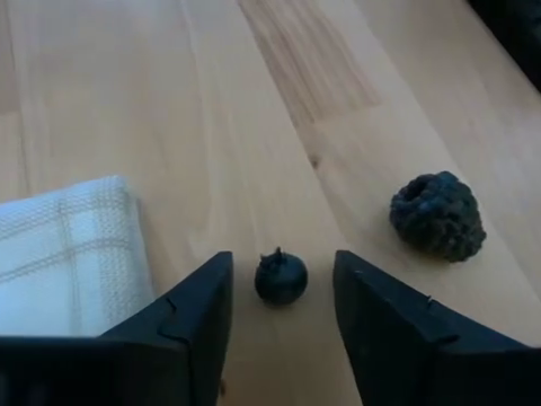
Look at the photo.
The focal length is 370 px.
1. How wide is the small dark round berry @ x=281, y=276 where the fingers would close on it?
1.5 centimeters
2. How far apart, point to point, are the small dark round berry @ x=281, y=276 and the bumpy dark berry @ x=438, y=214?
4.8 centimeters
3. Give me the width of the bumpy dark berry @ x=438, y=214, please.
2.3 centimeters
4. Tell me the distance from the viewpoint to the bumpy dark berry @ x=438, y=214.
10.2 centimeters
